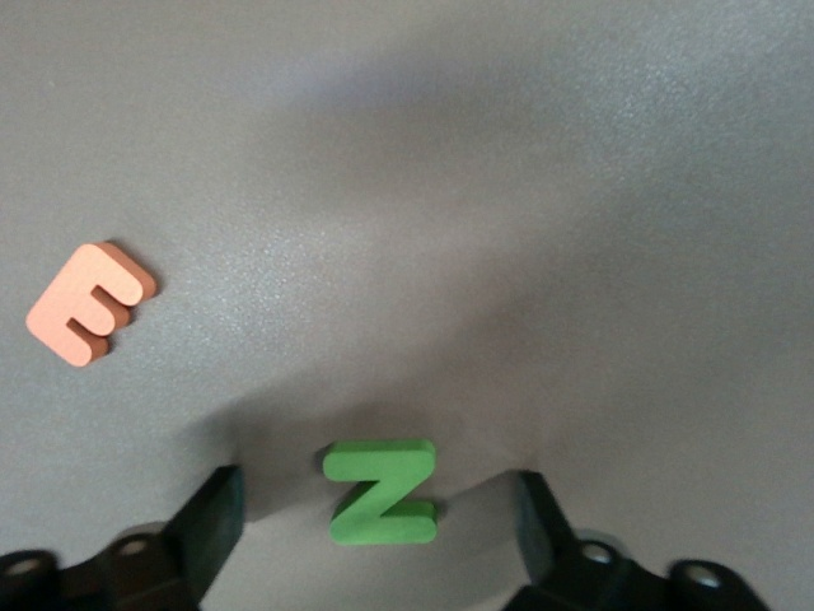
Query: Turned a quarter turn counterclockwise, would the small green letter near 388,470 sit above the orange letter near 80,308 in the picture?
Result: Yes
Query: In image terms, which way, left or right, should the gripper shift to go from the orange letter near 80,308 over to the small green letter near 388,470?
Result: Right
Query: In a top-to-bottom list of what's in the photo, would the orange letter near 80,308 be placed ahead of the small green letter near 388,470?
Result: Yes
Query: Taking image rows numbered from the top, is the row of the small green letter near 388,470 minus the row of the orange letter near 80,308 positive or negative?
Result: Positive
